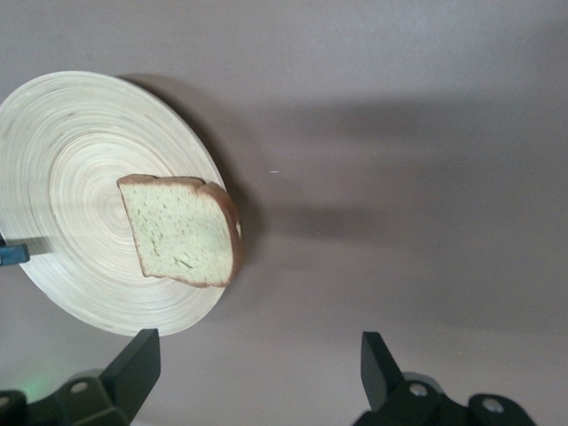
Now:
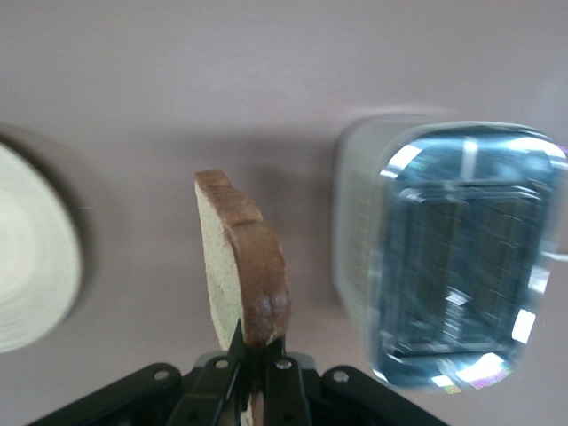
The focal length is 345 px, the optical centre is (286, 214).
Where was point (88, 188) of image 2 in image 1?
[277, 148]
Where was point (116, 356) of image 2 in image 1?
[299, 355]
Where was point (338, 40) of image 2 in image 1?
out of view
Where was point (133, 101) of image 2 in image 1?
[345, 14]
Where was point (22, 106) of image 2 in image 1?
[204, 44]
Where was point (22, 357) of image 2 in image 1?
[202, 340]
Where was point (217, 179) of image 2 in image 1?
moved
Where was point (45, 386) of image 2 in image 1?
[223, 373]
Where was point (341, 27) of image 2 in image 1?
out of view
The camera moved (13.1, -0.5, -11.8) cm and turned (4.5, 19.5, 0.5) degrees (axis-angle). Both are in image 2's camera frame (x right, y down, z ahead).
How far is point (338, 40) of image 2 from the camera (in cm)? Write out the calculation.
Same point in image 1: out of view, so can't triangulate
Depth by eye ≈ 39.9 cm
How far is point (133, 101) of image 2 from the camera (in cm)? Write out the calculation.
Same point in image 1: (345, 14)
Lens distortion: small
Corrected for the turn = (345, 14) rotated by (-4.5, -19.5, -0.5) degrees = (225, 49)
Parallax in x = 225 - 133 = 92 px
Pixels from centre = 225 - 286 = -61 px
Depth = (focal length * move right - pixels from centre * move ahead) / parallax = (345 * 13.1 - (-61) * (-11.8)) / 92 = (4519.5 - 719.8) / 92 = 3799.7 / 92 = 41.3 cm
